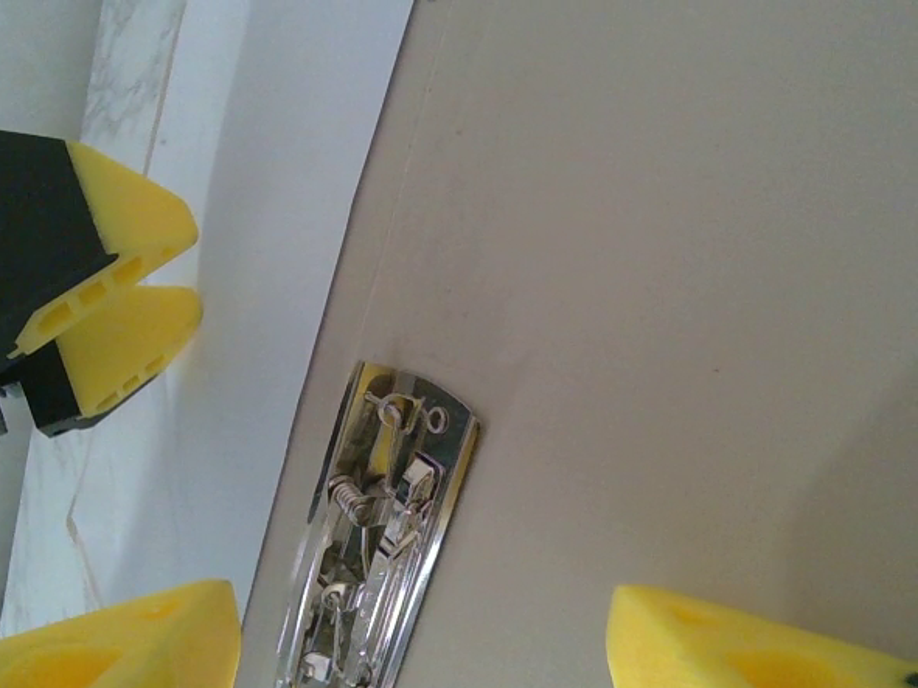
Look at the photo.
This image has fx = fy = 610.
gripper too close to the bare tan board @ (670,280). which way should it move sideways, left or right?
left
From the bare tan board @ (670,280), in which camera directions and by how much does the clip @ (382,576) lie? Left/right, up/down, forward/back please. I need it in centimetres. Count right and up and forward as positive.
(-5.0, -6.3, 4.5)
